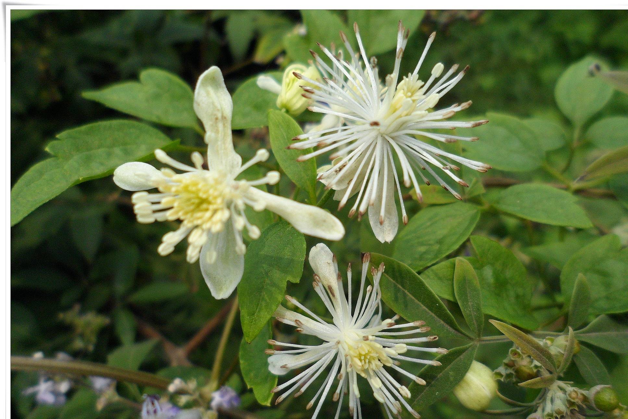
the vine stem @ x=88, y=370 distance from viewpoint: 0.089 m
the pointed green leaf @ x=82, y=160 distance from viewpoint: 0.081 m
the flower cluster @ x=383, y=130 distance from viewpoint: 0.077 m
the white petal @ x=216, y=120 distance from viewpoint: 0.075 m
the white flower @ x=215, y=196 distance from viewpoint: 0.072 m
